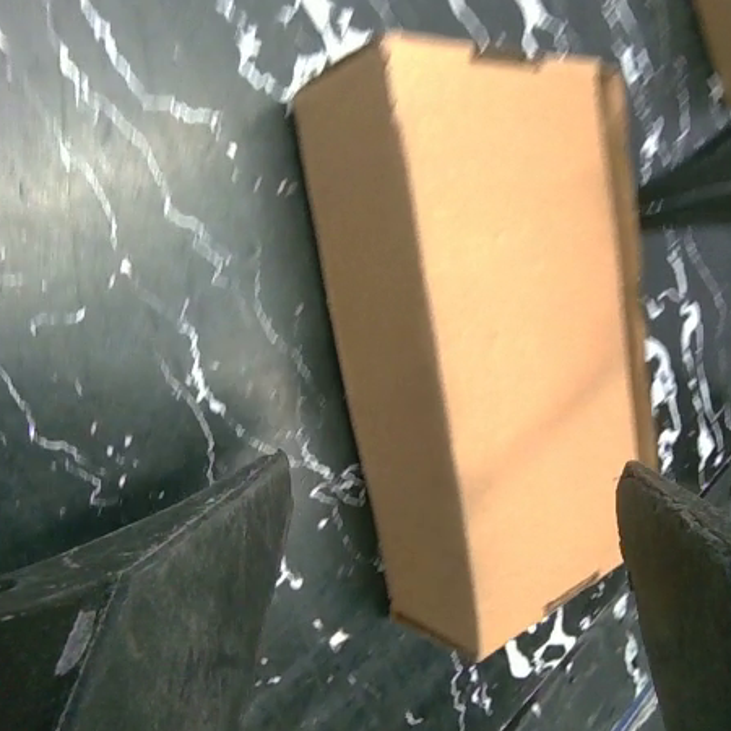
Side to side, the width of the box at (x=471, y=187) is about 4.4 inches.
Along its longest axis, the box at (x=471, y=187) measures 7.0 inches.
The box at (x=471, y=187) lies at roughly 7.2 inches from the camera.
